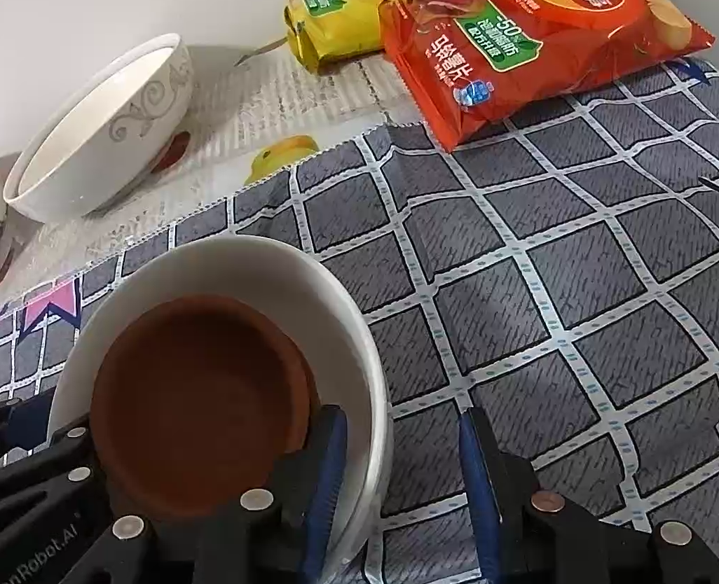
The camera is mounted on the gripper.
When the surface at 75,302 and the surface at 556,13 are compared by distance to the camera, the closer is the surface at 556,13.
The distance between the camera and the surface at 542,19 comes out to 0.178 m.
Depth-wise, of the surface at 254,367 and the surface at 42,217, the nearer is the surface at 254,367.
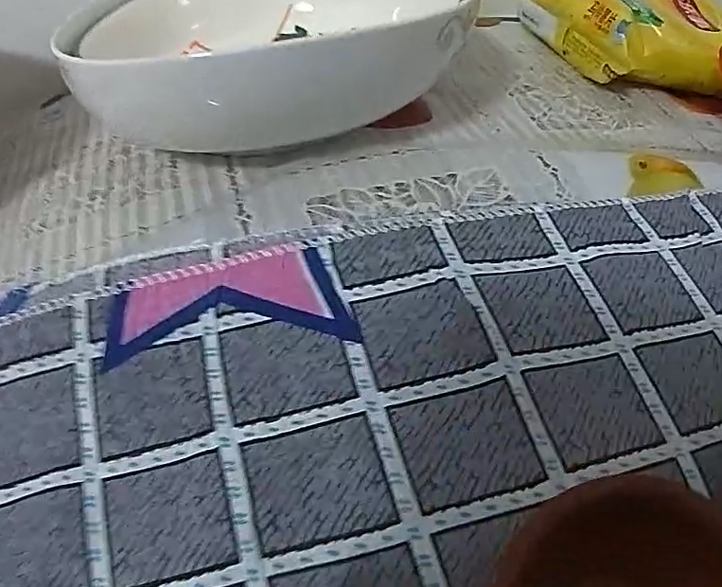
When the surface at 78,172 and the surface at 181,421 are compared by distance to the camera, the closer is the surface at 181,421.
The distance between the camera and the surface at 710,190 comes out to 0.237 m.
Depth-wise, of the surface at 168,371 and the surface at 356,1, the nearer is the surface at 168,371.
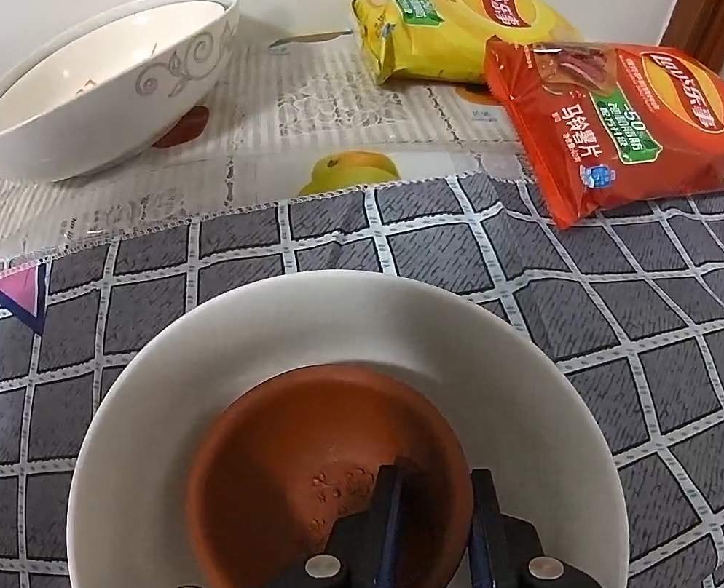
When the surface at 441,134 and the surface at 432,495 are compared by distance to the camera, the closer is the surface at 432,495.
The distance between the camera and the surface at 402,431 comes out to 0.111 m.
Depth-wise, of the surface at 196,352 and the surface at 678,149, the nearer is the surface at 196,352.
